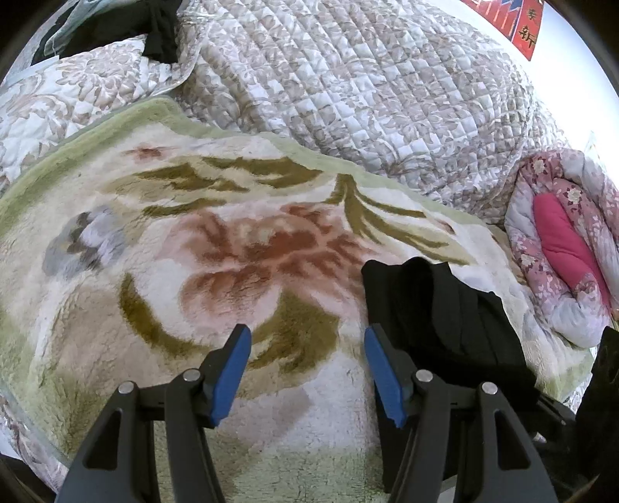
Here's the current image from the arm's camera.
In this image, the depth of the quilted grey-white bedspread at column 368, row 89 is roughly 364 mm.
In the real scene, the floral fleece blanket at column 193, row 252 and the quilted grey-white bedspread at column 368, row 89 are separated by 439 mm, point to point.
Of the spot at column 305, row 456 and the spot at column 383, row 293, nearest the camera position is the spot at column 305, row 456.
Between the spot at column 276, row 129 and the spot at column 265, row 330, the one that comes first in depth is the spot at column 265, row 330.
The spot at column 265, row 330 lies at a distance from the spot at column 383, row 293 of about 104 mm.
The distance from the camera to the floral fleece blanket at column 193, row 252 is 189 mm.
